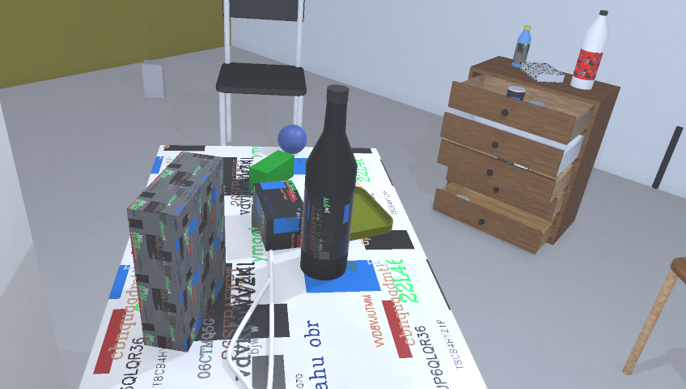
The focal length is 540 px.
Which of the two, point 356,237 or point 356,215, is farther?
point 356,215

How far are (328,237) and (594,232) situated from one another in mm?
2180

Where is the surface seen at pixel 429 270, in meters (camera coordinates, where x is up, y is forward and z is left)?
(-0.126, 0.905, -0.145)

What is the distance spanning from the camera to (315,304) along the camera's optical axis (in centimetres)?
80.8

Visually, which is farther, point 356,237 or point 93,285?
point 93,285

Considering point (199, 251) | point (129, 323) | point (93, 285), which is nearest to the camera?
point (199, 251)

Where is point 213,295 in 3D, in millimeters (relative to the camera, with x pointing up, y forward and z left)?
(-145, 782, 187)

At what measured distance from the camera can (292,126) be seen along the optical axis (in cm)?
121.6

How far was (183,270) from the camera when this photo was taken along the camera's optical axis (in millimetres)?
646

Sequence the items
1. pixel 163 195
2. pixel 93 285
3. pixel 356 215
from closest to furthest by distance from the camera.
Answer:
1. pixel 163 195
2. pixel 356 215
3. pixel 93 285

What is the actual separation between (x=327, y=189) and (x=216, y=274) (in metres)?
0.201

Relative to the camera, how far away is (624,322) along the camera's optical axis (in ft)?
6.756

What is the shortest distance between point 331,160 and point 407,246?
27.3cm

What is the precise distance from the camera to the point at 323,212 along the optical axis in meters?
0.797

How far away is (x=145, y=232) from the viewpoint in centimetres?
62.0

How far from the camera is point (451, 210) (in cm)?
257.4

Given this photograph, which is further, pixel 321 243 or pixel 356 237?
pixel 356 237

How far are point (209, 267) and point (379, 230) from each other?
0.341 metres

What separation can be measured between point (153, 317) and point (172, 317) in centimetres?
2.6

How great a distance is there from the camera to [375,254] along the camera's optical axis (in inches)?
36.60

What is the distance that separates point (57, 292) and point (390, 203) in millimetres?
1442

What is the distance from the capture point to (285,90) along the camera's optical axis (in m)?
2.645

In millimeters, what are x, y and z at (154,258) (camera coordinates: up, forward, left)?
(-75, 637, 221)
